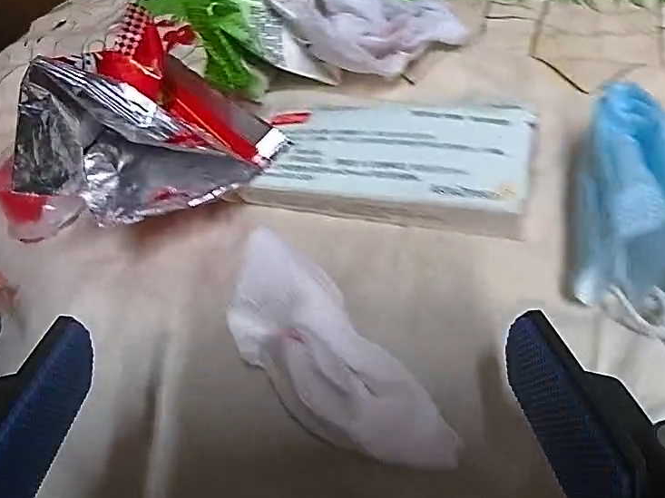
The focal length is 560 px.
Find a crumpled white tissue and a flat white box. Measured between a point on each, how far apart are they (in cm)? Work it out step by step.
Crumpled white tissue: pixel (336, 369), depth ≈ 14.5 cm
Flat white box: pixel (406, 168), depth ≈ 17.1 cm
Difference across the image ≈ 6.0 cm
Depth difference = 17.1 - 14.5 = 2.6 cm
Distance = √(difference across the image² + depth difference²) = √(6.0² + 2.6²) = 6.5 cm
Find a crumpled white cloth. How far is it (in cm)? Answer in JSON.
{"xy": [371, 15], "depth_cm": 22.6}
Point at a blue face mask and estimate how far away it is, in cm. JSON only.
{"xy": [653, 206], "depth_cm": 11.7}
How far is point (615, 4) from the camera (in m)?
0.230
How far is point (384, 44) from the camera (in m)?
0.219
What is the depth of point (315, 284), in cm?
15.2
